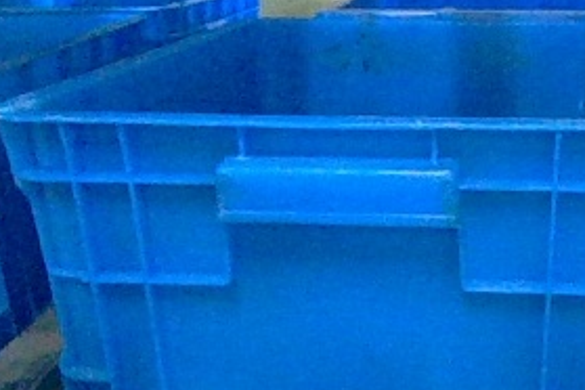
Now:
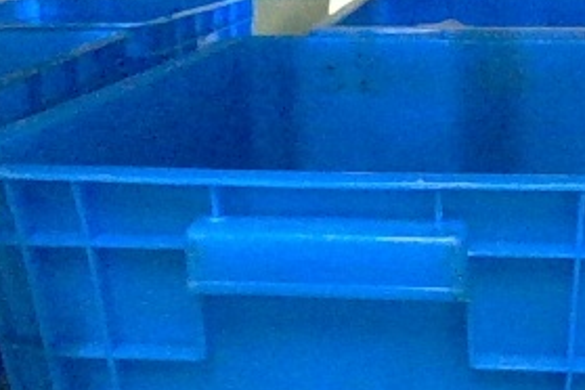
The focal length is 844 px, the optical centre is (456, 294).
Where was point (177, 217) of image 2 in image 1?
[207, 156]
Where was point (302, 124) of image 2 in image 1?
[309, 101]
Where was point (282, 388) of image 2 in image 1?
[297, 311]
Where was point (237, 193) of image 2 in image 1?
[261, 134]
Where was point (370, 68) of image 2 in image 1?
[372, 48]
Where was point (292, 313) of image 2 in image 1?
[307, 242]
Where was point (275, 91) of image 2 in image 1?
[284, 69]
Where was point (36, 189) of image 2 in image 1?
[85, 133]
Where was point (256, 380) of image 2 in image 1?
[275, 304]
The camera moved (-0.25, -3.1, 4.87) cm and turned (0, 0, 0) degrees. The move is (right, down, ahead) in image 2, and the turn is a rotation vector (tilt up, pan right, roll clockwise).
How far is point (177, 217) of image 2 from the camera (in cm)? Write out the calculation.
In image 1: (207, 156)
Lens distortion: small
Without the rotation = (207, 156) rotated by (0, 0, 0) degrees = (207, 156)
Disparity in y = 156 - 217 = -61 px
Pixels from centre = 156 - 294 = -138 px
Depth = (focal length * move down - pixels from centre * move ahead) / disparity = (844 * (-3.1) - (-138) * 4.87) / (-61) = (-2616.4 - (-672.06)) / (-61) = -1944.34 / (-61) = 31.9 cm
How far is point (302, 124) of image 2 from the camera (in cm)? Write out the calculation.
In image 1: (309, 101)
Lens distortion: small
Without the rotation = (309, 101) rotated by (0, 0, 0) degrees = (309, 101)
Disparity in y = 101 - 124 = -23 px
Pixels from centre = 101 - 294 = -193 px
Depth = (focal length * move down - pixels from centre * move ahead) / disparity = (844 * (-3.1) - (-193) * 4.87) / (-23) = (-2616.4 - (-939.91)) / (-23) = -1676.49 / (-23) = 72.9 cm
